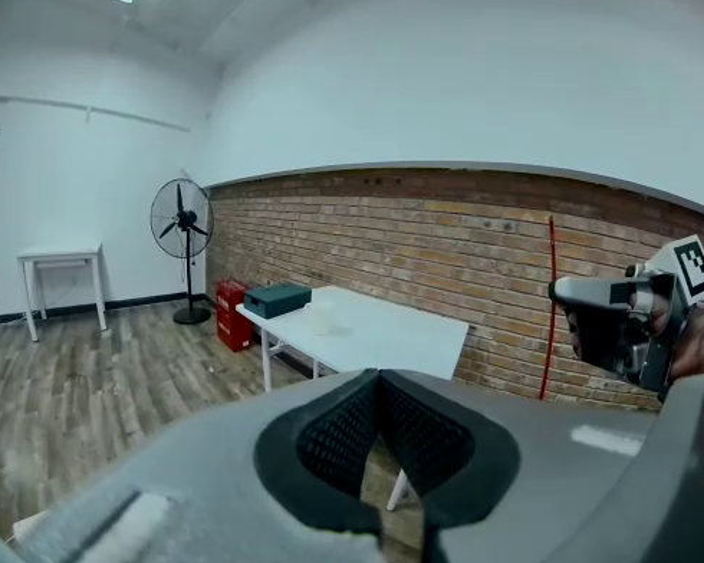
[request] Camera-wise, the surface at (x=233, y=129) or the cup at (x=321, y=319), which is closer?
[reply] cup at (x=321, y=319)
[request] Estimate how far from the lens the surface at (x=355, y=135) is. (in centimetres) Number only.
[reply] 96.1
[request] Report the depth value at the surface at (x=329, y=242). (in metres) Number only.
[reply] 1.302
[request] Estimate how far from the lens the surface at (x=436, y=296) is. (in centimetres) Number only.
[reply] 96.8
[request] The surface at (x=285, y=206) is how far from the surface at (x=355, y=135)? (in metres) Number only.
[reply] 0.770
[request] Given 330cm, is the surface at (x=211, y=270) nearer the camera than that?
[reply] Yes
